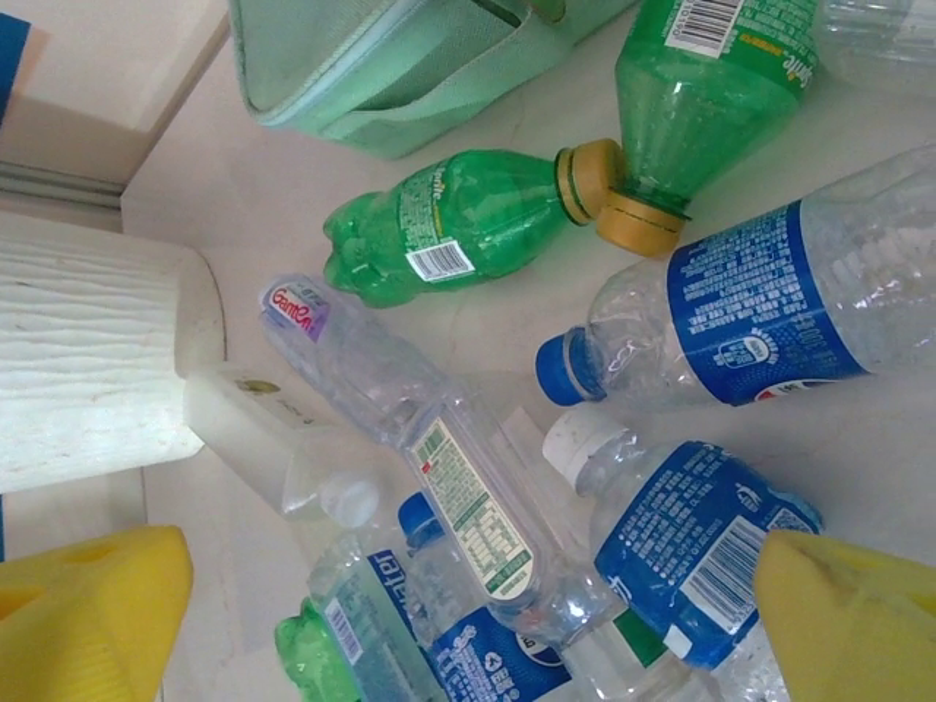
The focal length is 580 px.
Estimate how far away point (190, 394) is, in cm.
43.8
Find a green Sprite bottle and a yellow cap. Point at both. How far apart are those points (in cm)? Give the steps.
Green Sprite bottle: pixel (478, 212), depth ≈ 24.0 cm
Yellow cap: pixel (638, 227), depth ≈ 20.1 cm
Offset in the image plane ≈ 5.7 cm
Depth offset = 24.0 - 20.1 = 3.9 cm
Total distance = sqrt(offset in the image plane^2 + depth offset^2) = sqrt(5.7^2 + 3.9^2) = 6.9 cm
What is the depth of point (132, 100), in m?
0.633
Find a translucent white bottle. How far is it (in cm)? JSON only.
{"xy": [813, 293], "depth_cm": 14.9}
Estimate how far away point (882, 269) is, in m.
0.141
